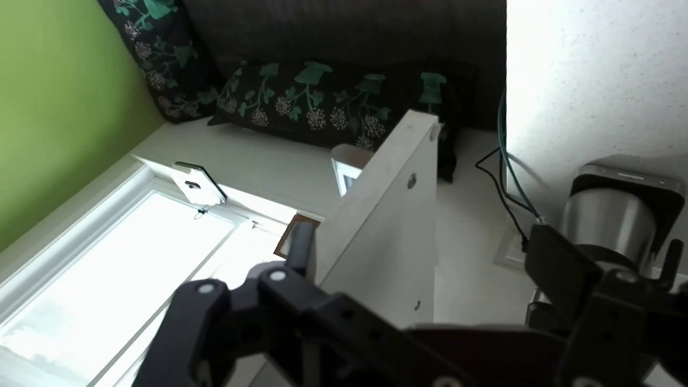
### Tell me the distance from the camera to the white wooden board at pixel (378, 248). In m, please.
Depth: 0.237 m.

